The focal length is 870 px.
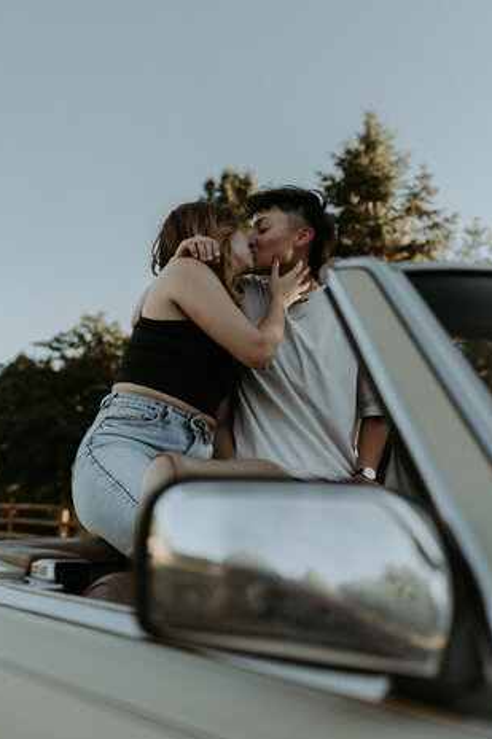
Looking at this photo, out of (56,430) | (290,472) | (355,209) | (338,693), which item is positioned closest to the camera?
(338,693)

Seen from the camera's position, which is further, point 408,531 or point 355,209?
point 355,209

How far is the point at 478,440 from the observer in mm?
923

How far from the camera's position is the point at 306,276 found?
288 cm

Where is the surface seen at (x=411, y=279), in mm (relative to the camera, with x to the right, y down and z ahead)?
(239, -130, 1246)

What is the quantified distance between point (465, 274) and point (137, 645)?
76cm

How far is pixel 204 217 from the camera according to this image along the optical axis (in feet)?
8.85

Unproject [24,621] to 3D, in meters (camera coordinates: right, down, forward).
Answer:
(-0.36, 0.41, 1.43)

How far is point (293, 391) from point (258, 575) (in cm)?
181

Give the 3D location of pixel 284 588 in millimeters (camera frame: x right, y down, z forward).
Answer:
(35, 201, 802)

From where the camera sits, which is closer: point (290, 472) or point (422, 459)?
point (422, 459)

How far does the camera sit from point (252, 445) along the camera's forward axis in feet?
8.59

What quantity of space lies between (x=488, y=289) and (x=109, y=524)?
996 mm

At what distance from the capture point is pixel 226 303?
92.2 inches

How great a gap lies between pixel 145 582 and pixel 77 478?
4.31 ft

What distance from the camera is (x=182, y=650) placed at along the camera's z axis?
1135mm

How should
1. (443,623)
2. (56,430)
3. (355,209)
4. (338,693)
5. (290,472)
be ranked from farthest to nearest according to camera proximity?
(56,430) > (355,209) > (290,472) > (338,693) > (443,623)

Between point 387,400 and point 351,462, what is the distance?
1.70 metres

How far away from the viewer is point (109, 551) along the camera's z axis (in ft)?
6.96

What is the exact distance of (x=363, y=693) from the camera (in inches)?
34.9

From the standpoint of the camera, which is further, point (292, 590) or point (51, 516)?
point (51, 516)

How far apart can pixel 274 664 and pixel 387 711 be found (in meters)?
0.18

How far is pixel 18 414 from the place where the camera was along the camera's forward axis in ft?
103
